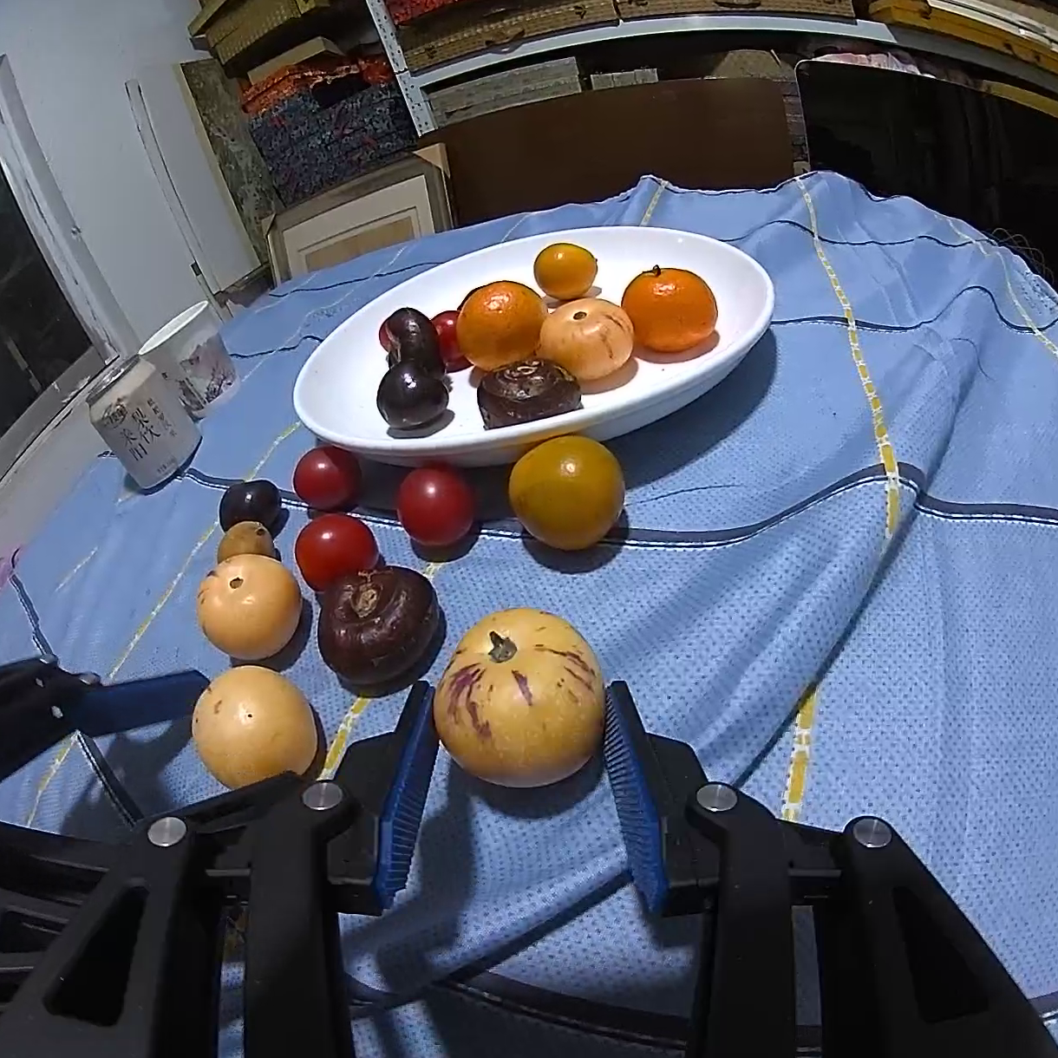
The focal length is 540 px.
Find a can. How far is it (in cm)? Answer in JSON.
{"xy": [140, 414], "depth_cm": 29.0}
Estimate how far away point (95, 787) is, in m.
0.164
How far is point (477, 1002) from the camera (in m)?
0.095
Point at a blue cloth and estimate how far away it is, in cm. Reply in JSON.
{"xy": [930, 512], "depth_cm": 14.6}
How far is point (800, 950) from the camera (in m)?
0.084
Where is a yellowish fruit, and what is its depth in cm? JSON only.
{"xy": [520, 692], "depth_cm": 10.3}
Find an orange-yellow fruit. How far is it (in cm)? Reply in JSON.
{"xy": [670, 304], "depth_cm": 21.0}
